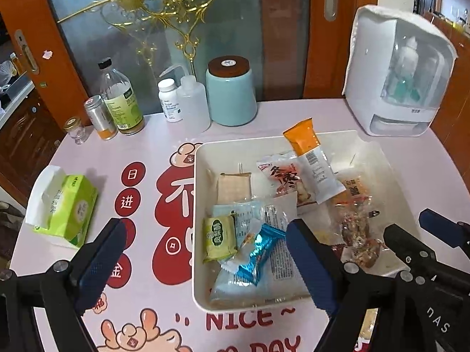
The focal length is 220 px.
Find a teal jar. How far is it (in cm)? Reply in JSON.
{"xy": [229, 84], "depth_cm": 41.0}
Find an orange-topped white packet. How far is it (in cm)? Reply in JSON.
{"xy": [315, 167], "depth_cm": 30.2}
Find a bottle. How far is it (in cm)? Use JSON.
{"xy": [116, 90], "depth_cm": 44.3}
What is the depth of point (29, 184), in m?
1.04
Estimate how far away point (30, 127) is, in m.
1.10
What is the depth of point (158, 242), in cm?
33.8
